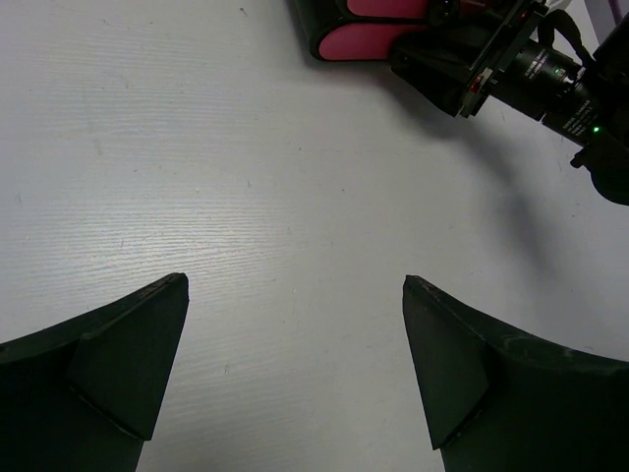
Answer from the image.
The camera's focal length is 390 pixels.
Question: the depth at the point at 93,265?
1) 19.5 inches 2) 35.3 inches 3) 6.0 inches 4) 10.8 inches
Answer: 4)

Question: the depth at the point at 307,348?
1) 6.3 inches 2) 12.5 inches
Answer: 2)

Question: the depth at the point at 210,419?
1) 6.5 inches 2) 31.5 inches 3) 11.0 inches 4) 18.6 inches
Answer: 3)

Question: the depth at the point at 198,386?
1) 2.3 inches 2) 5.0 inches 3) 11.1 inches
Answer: 3)

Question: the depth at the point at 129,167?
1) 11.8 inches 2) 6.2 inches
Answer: 1)

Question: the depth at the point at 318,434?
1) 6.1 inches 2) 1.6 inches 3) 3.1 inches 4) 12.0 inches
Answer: 4)

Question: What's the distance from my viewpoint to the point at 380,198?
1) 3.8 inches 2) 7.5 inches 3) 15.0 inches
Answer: 3)

